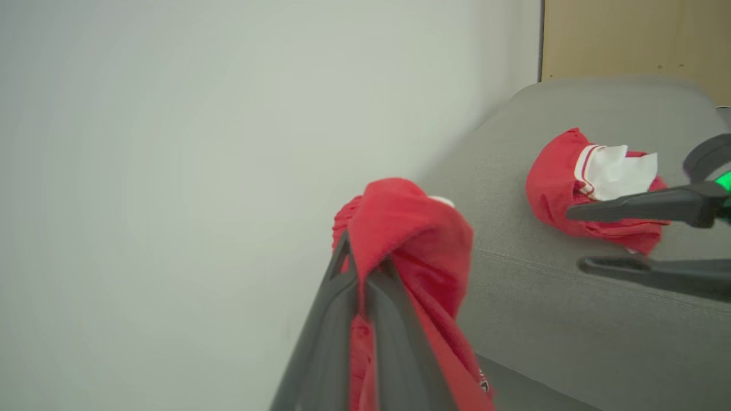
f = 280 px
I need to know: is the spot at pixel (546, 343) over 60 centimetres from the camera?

No

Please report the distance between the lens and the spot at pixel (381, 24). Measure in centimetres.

53.3 centimetres

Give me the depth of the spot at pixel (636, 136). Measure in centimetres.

49.7 centimetres

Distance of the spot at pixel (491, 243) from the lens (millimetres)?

396 millimetres

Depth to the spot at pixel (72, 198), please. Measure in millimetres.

267 millimetres

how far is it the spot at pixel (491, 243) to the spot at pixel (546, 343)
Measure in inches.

5.7 inches

